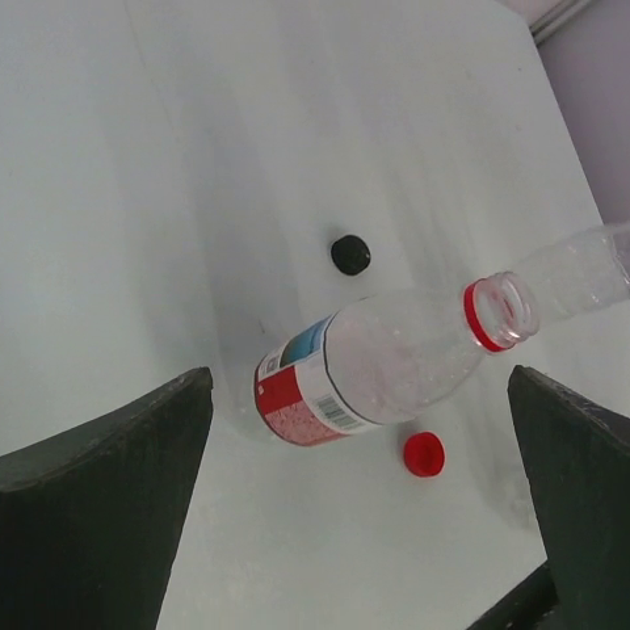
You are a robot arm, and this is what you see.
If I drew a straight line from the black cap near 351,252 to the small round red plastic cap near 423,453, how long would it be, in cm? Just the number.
15.8
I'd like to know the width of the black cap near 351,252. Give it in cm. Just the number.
2.8
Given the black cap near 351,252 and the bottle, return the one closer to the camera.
bottle
